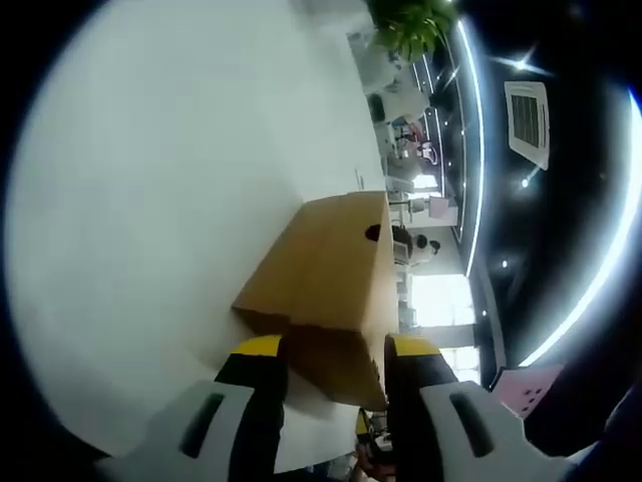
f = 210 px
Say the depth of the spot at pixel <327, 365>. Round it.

About 13 cm

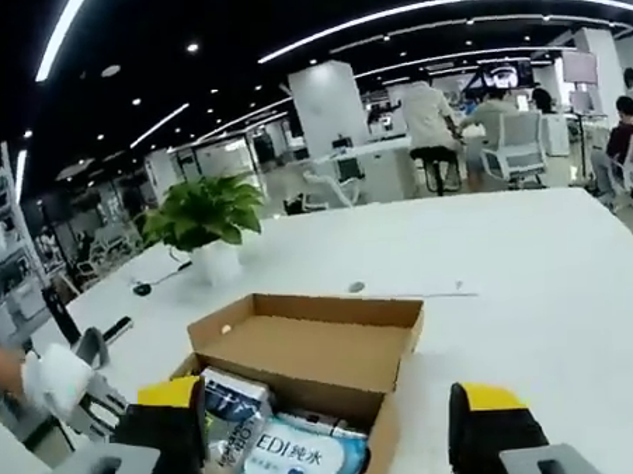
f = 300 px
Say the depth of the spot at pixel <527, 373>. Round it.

About 28 cm

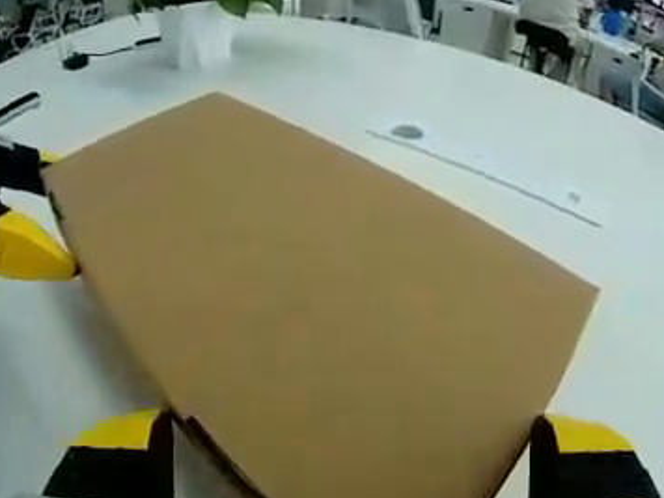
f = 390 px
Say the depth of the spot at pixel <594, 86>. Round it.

About 216 cm

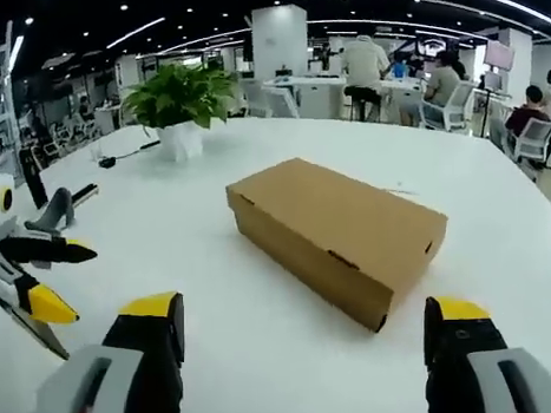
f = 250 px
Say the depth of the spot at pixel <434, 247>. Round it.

About 26 cm

